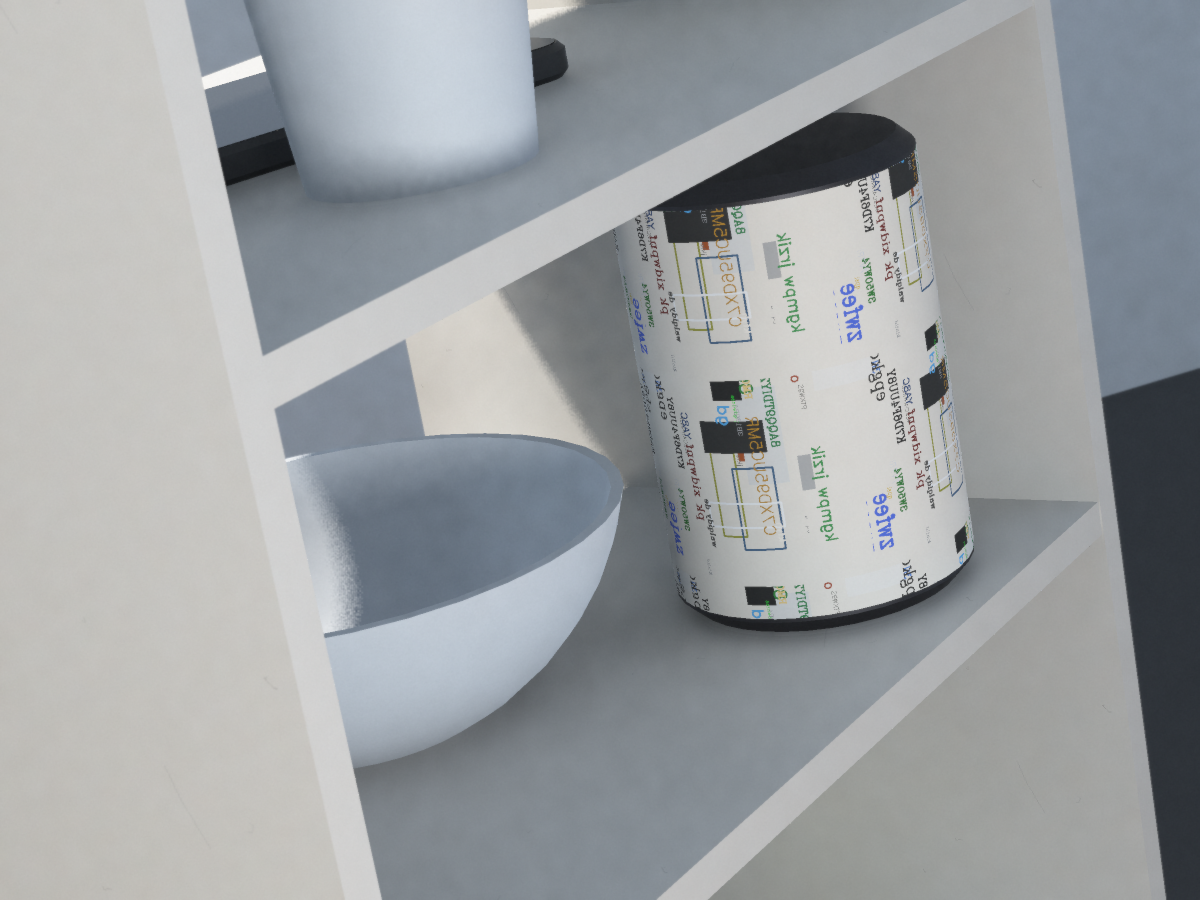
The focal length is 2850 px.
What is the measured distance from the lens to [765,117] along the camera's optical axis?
1.910 feet

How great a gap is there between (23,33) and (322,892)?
0.15 meters

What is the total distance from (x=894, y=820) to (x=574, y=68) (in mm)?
248

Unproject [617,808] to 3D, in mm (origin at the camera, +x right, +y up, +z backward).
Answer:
(4, -75, -597)

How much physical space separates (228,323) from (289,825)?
0.286 feet

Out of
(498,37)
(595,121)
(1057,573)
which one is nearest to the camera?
(498,37)

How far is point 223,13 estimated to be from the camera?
3.86 m

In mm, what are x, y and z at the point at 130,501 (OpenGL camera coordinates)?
(-77, -8, -467)

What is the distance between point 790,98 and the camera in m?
0.59

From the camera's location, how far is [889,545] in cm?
66.6

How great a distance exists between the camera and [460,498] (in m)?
0.71

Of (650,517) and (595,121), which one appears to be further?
(650,517)

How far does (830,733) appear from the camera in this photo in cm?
61.5

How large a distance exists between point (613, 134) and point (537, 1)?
0.19 metres

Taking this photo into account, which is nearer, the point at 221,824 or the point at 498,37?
the point at 221,824

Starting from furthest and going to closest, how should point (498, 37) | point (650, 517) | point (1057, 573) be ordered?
1. point (650, 517)
2. point (1057, 573)
3. point (498, 37)

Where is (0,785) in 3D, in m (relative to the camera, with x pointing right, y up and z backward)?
(-0.107, -0.060, -0.511)

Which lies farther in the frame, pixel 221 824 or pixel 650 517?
pixel 650 517

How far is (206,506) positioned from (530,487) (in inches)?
9.77

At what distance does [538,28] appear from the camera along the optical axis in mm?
731

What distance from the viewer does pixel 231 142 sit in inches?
23.60

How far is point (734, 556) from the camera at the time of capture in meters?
0.67
